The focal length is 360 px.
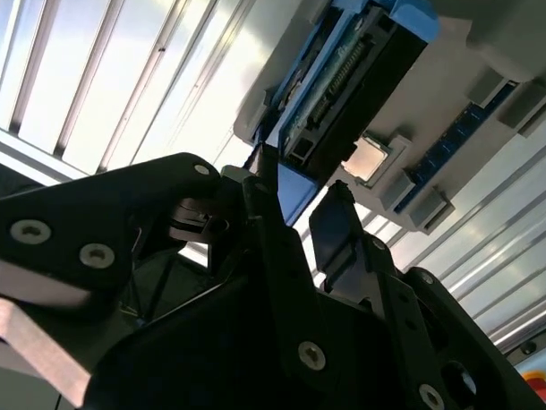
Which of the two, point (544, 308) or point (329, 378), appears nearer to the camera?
point (329, 378)

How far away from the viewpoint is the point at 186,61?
0.280 m

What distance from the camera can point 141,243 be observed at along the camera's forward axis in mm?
96

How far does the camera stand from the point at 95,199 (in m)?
0.083

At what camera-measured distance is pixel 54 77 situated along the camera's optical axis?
289 mm

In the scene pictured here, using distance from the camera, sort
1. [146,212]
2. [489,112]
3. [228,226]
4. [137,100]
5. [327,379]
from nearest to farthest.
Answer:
[327,379] < [146,212] < [228,226] < [489,112] < [137,100]

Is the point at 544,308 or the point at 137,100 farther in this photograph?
the point at 544,308

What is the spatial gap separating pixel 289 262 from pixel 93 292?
4.4 centimetres

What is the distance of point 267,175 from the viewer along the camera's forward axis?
0.416 ft

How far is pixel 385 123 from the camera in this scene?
0.292m

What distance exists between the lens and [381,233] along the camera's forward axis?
362 mm

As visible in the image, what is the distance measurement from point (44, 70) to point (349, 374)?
0.327m

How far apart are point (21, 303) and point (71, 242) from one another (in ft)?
0.045

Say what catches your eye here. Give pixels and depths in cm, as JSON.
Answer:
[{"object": "disk", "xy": [348, 89], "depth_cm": 13.6}]

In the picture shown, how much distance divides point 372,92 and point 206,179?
2.94 inches

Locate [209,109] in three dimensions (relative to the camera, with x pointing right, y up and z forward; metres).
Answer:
(-0.053, 0.081, 0.299)

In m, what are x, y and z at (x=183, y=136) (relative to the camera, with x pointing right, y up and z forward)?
(-0.079, 0.061, 0.313)

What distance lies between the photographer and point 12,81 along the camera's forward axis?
292mm
